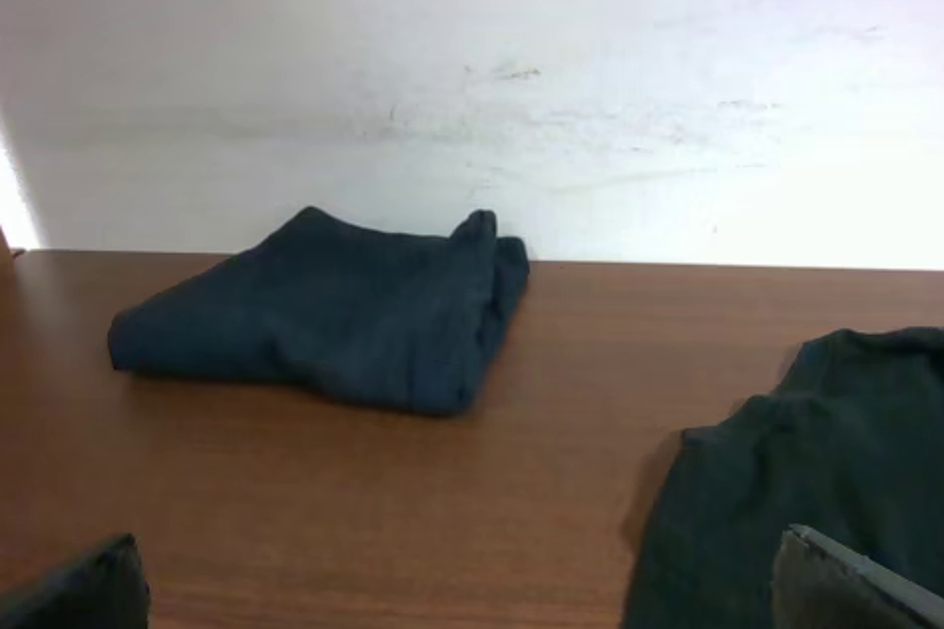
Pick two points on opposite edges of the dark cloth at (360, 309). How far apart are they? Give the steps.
True size ~ 27.7 cm
Edges: (139, 305), (513, 313)
Size in the image = sqrt((513 - 139)**2 + (313 - 305)**2) = 374 px
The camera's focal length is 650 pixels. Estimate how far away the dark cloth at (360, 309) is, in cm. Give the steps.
Depth = focal length * true size / size in the image = 650 * 27.7 / 374 = 48.1 cm
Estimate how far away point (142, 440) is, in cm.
40.4
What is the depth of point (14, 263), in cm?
67.2
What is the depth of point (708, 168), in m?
0.570
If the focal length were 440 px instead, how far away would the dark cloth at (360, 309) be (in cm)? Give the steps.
Depth = focal length * true size / size in the image = 440 * 27.7 / 374 = 32.6 cm
